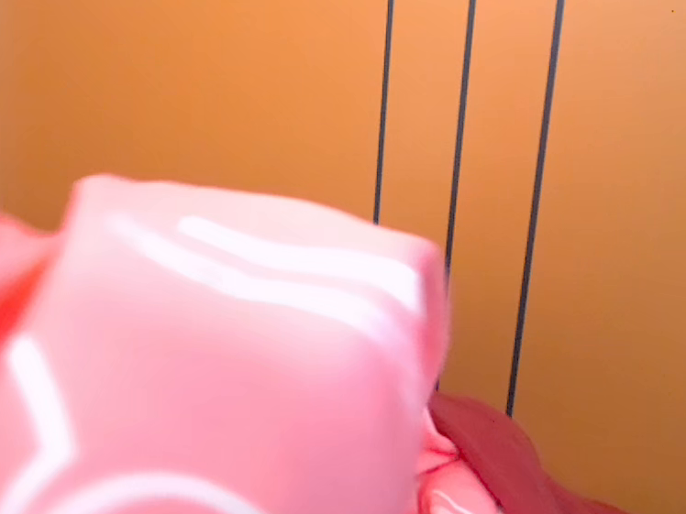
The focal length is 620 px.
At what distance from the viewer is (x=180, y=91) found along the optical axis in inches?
15.32

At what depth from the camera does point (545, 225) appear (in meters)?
0.344

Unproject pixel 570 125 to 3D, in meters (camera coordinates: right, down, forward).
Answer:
(0.097, -0.057, 0.331)

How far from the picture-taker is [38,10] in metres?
0.411

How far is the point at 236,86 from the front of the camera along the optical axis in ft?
1.237

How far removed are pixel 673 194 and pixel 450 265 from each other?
95 mm

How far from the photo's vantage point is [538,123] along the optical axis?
335mm

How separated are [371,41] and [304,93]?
0.145ft

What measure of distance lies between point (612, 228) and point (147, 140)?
0.867ft

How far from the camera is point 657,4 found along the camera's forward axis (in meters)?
0.311

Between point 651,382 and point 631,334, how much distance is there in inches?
0.88

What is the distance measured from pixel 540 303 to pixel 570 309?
0.041 feet

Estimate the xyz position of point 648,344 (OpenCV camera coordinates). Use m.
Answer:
(0.130, 0.037, 0.342)

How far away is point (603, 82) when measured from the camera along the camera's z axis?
1.061 ft

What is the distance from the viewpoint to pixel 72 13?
1.321 ft

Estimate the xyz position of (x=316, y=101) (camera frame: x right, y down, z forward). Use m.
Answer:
(-0.018, -0.083, 0.364)

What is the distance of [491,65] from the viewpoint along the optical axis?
1.099 feet
